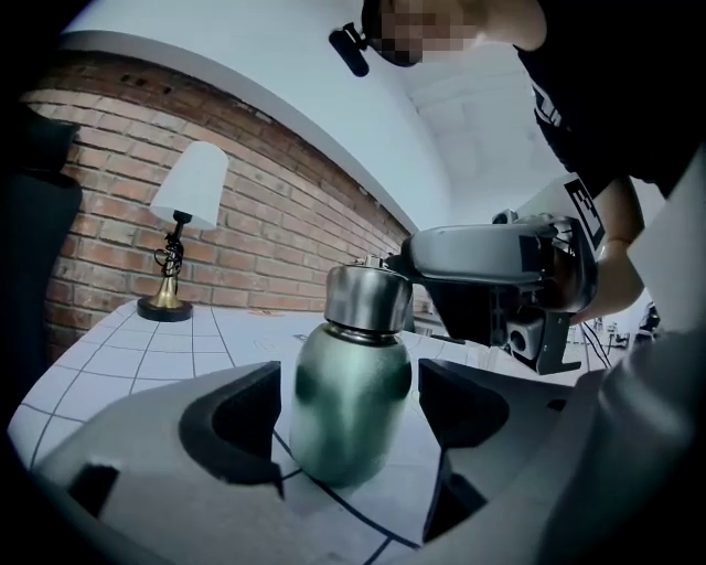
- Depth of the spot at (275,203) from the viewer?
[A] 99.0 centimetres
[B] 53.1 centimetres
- [B] 53.1 centimetres
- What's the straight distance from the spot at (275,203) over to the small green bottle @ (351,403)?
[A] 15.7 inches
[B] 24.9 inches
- [B] 24.9 inches
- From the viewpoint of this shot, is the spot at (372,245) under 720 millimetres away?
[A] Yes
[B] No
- [B] No
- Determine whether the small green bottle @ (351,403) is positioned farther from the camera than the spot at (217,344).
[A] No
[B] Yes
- [A] No
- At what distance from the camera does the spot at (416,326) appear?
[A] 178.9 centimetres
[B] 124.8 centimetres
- [B] 124.8 centimetres
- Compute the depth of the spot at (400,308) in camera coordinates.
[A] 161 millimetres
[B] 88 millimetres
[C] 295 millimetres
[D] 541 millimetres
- [B] 88 millimetres
